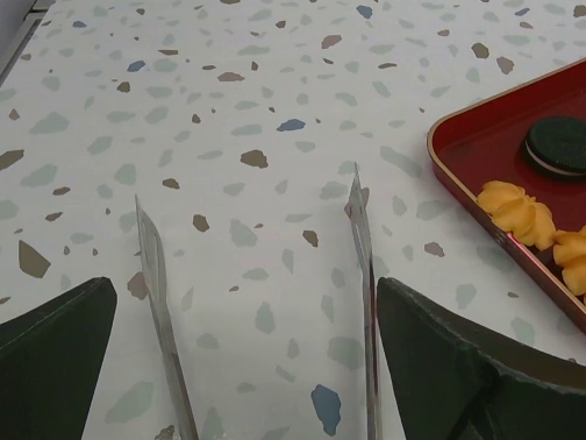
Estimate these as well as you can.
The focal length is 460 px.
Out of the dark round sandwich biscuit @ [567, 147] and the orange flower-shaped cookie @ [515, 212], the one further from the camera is the dark round sandwich biscuit.
